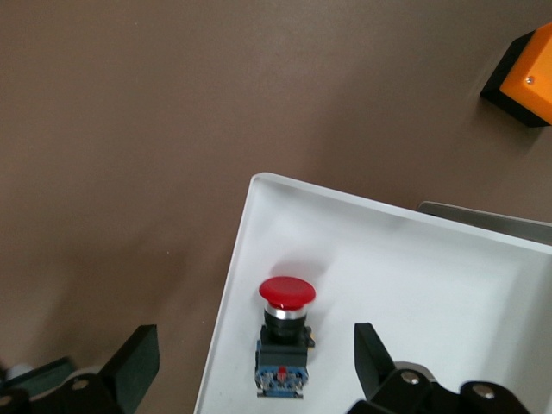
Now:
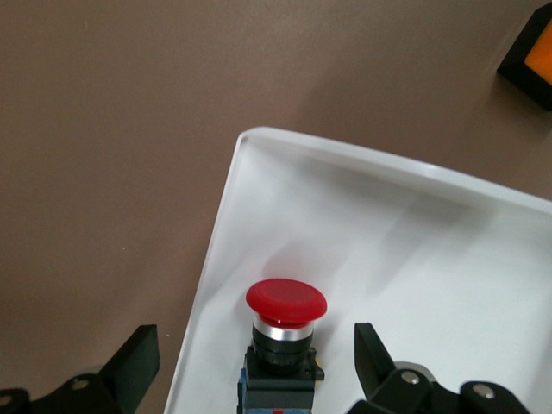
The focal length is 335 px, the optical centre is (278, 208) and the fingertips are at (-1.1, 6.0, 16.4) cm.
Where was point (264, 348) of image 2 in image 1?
[272, 325]
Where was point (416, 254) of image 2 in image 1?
[388, 257]
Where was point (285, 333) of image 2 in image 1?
[286, 314]
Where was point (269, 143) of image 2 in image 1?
[273, 181]
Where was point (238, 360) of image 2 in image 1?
[255, 335]
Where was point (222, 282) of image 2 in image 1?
[242, 280]
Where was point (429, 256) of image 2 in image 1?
[398, 259]
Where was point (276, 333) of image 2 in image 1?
[280, 314]
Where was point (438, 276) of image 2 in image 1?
[407, 274]
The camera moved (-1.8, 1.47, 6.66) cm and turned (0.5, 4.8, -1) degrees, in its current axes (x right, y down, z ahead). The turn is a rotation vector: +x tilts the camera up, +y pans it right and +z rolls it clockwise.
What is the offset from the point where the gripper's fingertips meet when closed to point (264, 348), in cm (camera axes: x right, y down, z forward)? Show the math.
Same point in image 1: (272, 325)
Lens distortion: small
With the camera's turn undone = (272, 325) rotated by (-0.5, -4.8, 1) degrees = (242, 329)
Shift in x = 242 - 264 = -22 px
Pixels from centre = 242 - 278 = -36 px
Depth = (focal length · move right - pixels from centre · move ahead) / shift = (335 · (-1.8) - (-36) · 6.66) / (-22) = (-603 - (-239.76)) / (-22) = -363.24 / (-22) = 16.5 cm
Right of the camera = (x - centre x) · depth / focal length = (264 - 278) · 16.5 / 335 = -0.7 cm
Down from the camera = (y - centre y) · depth / focal length = (348 - 208) · 16.5 / 335 = 6.9 cm
From the fingertips = (right, down, depth) - fingertips = (-0.7, 6.9, 16.5) - (-1.1, 6.0, 16.4) = (0.4, 0.9, 0.1) cm
Between the fingers? maybe
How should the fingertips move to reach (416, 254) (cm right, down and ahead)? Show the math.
Same point in image 1: (388, 257)
Lens distortion: small
With the camera's turn undone = (388, 257) rotated by (-0.5, -4.8, 1) degrees = (357, 260)
Shift in x = 357 - 416 = -59 px
Pixels from centre = 357 - 278 = 79 px
Depth = (focal length · move right - pixels from centre · move ahead) / shift = (335 · (-1.8) - 79 · 6.66) / (-59) = (-603 - 526.14) / (-59) = -1129.14 / (-59) = 19.1 cm
Right of the camera = (x - centre x) · depth / focal length = (416 - 278) · 19.1 / 335 = 7.9 cm
Down from the camera = (y - centre y) · depth / focal length = (254 - 208) · 19.1 / 335 = 2.6 cm
From the fingertips = (right, down, depth) - fingertips = (7.9, 2.6, 19.1) - (-1.1, 6.0, 16.4) = (9.0, -3.4, 2.7) cm
Between the fingers? no
